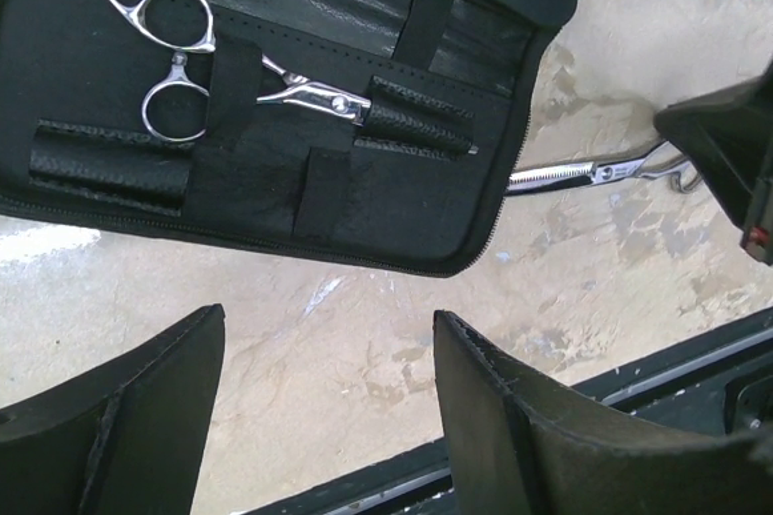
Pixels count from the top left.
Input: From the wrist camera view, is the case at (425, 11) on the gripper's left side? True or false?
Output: False.
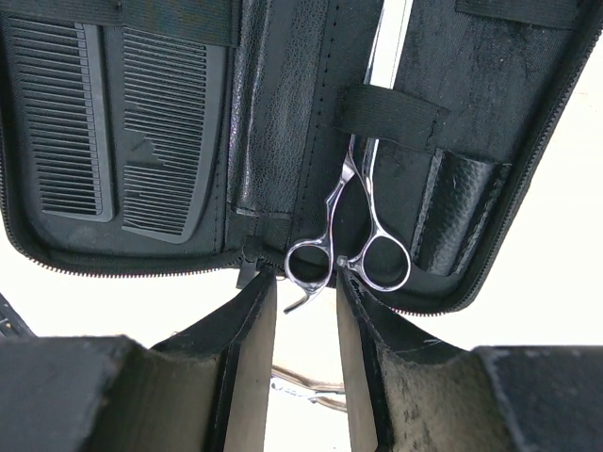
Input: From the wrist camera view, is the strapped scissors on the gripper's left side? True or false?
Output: False.
